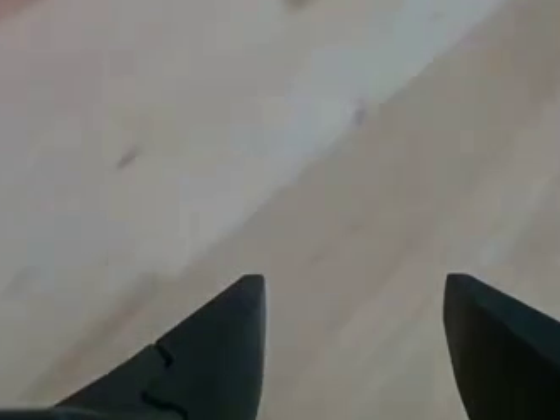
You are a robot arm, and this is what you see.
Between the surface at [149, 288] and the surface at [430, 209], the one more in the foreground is the surface at [149, 288].
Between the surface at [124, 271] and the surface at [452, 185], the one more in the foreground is the surface at [124, 271].
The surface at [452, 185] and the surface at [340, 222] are 2 inches apart.
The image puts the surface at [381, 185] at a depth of 8 inches.
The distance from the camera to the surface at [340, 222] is 8 inches.
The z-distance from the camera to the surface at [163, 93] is 7 inches.
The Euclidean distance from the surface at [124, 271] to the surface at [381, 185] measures 4 inches.
